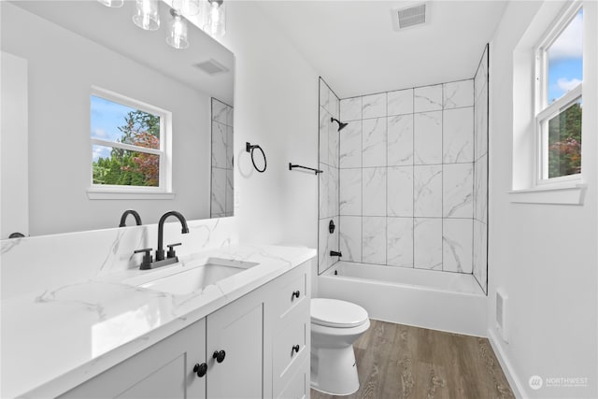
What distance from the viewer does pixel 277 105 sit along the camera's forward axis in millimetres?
2283

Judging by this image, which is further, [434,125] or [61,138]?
[434,125]

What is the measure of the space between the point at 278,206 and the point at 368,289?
1.32m

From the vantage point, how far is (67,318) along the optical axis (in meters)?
0.69

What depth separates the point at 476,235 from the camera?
3109 mm

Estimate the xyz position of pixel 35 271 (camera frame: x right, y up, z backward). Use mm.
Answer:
(-788, -215, -893)

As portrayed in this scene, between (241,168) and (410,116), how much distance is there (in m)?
2.44

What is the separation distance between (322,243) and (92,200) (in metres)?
2.45

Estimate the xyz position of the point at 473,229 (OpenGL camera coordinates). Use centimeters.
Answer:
(187, -32, -321)

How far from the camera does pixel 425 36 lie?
2.39m

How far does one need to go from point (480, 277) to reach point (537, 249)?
1.51 m

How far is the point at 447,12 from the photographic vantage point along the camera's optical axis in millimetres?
2084

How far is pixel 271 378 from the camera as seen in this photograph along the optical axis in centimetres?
117

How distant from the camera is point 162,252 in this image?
1.23m

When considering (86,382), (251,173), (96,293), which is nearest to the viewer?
(86,382)

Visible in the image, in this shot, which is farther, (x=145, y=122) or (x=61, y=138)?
(x=145, y=122)

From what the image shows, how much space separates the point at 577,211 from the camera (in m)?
1.11

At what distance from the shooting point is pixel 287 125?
245 cm

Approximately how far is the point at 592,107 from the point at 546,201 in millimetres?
473

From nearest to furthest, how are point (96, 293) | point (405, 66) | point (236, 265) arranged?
1. point (96, 293)
2. point (236, 265)
3. point (405, 66)

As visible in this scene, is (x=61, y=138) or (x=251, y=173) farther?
(x=251, y=173)

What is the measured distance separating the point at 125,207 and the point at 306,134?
1933 millimetres

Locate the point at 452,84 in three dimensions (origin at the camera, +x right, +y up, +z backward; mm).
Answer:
(1692, 1265, -3295)
